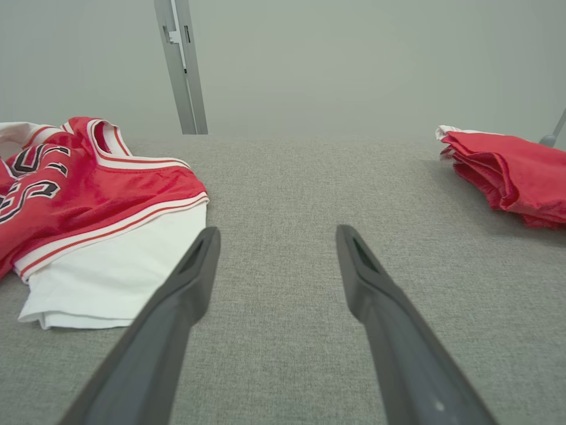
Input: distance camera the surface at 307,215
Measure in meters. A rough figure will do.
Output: about 0.28 meters
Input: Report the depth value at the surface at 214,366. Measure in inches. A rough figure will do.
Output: about 7 inches
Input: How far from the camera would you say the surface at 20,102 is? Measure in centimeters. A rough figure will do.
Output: about 76 centimeters
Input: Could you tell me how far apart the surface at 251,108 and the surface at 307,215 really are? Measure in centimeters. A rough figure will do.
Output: about 58 centimeters
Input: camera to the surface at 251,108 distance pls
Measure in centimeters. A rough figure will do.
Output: about 77 centimeters
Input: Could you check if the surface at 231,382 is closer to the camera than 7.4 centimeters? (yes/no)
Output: no
